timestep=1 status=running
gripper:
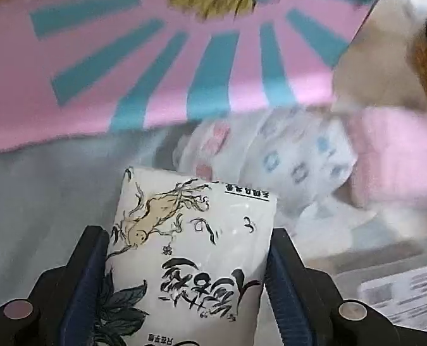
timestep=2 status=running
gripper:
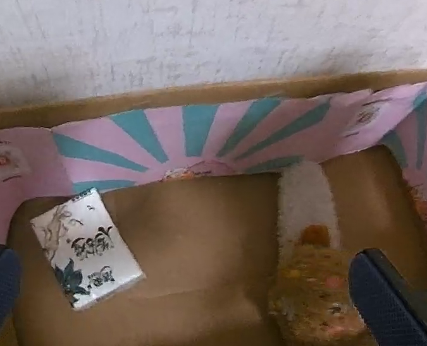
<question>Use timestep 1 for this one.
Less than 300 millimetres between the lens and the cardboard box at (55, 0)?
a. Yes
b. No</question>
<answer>a</answer>
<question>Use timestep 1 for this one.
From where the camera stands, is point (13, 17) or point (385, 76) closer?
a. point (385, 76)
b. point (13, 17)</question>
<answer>b</answer>
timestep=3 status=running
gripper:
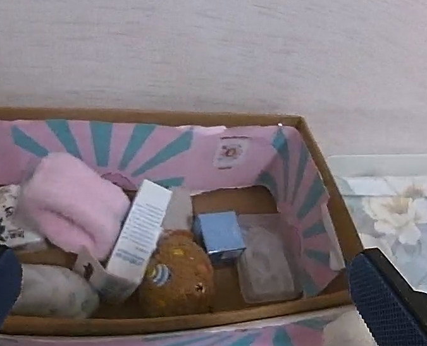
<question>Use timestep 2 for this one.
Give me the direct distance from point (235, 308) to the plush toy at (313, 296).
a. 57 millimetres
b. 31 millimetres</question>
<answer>a</answer>
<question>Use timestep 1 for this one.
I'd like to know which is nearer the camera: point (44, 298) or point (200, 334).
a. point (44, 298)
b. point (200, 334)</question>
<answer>a</answer>
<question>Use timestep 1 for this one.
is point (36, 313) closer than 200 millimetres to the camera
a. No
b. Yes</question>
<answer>b</answer>
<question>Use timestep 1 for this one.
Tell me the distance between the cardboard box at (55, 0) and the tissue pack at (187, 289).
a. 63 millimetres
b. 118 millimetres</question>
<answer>b</answer>
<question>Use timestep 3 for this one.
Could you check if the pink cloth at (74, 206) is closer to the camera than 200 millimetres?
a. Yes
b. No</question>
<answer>b</answer>
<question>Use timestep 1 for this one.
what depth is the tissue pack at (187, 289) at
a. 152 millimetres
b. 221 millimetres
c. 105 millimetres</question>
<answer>c</answer>
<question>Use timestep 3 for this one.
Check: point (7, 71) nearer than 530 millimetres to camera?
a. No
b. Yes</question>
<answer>b</answer>
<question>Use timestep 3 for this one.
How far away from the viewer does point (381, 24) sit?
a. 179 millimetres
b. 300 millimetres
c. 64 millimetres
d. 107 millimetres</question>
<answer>b</answer>
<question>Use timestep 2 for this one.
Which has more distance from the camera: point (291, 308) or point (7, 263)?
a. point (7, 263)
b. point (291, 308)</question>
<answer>b</answer>
